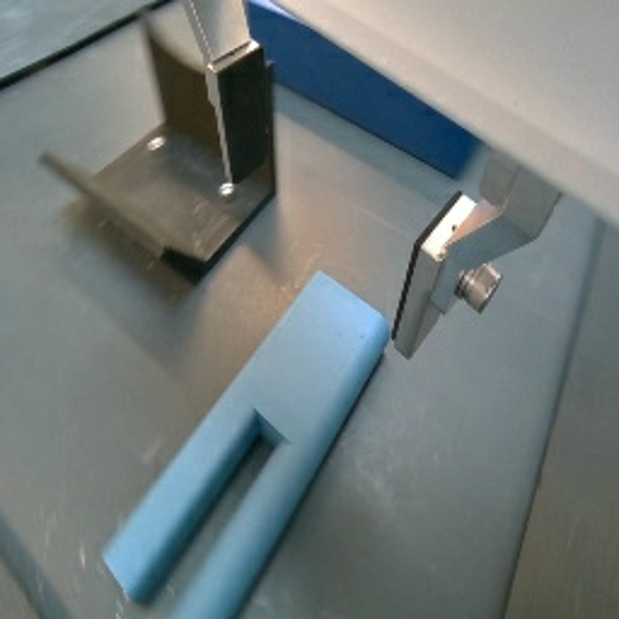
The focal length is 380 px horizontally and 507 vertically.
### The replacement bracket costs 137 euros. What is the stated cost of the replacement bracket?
137 euros

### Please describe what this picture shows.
The picture shows two gripper fingers above a grey surface on which lie a light blue forked piece and a dark, angular bracket, with a dark blue object in the background.

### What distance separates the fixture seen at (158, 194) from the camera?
27.8 cm.

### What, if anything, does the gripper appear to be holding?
Nothing, it appears

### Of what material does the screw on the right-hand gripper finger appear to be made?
Metal

